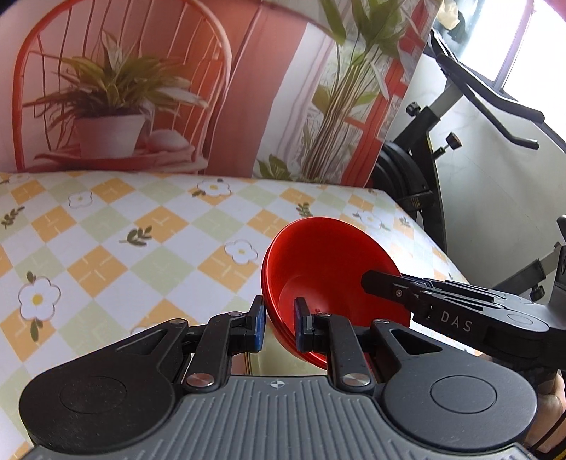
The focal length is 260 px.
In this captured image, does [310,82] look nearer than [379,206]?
Yes

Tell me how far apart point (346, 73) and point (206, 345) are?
648 millimetres

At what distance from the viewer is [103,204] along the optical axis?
0.32 meters

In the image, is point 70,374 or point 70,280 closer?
point 70,374

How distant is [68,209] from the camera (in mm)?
291

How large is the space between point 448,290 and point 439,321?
62 millimetres

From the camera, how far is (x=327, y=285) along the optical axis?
21.7 centimetres

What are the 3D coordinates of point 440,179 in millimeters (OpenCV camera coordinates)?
(697, -256, 957)

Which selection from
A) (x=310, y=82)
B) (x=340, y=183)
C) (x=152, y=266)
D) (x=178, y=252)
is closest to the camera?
(x=152, y=266)

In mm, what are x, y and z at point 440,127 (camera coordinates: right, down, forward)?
(695, -474, 897)

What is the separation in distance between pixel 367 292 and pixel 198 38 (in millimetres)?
462

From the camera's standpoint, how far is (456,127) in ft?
2.76

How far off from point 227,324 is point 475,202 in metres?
1.13

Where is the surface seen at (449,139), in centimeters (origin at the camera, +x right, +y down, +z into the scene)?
(53.5, -30.8, 65.3)

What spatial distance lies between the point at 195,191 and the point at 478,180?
3.408 feet

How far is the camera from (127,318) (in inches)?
9.06

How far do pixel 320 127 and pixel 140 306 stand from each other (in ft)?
1.89

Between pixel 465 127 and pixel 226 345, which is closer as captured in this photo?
pixel 226 345

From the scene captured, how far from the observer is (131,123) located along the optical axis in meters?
0.41

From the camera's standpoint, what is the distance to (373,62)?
52.2 centimetres

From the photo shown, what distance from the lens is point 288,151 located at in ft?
2.10

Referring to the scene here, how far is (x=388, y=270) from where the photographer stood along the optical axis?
7.85 inches

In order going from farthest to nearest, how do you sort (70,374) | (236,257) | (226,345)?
(236,257) > (226,345) > (70,374)
